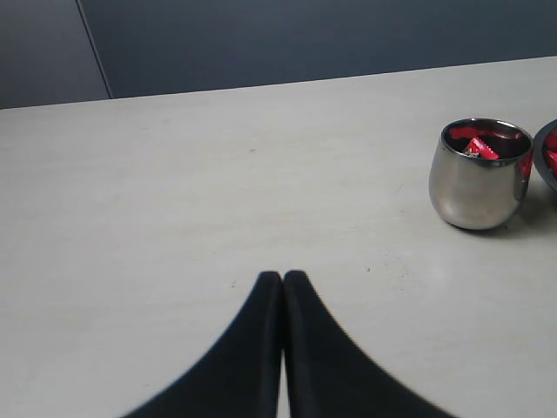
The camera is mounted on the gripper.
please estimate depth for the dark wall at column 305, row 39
I'd say 92.9 cm.
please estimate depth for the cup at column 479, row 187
I'd say 35.3 cm.
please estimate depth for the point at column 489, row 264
I'd say 35.4 cm.
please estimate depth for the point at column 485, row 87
I'd say 63.5 cm.
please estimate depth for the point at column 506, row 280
I'd say 33.9 cm.
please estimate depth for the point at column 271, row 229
I'd say 41.4 cm.
